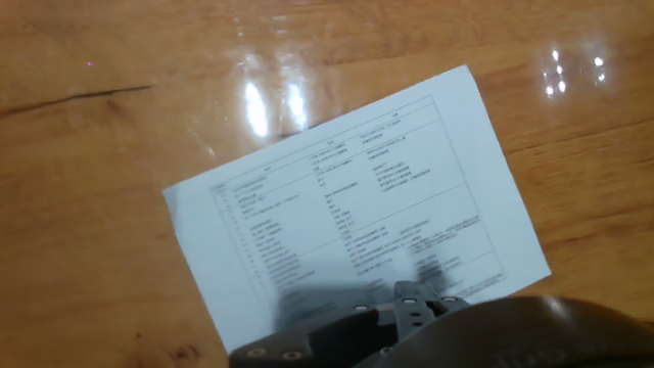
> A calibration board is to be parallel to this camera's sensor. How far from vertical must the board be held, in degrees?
85
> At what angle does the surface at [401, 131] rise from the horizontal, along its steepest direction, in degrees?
1
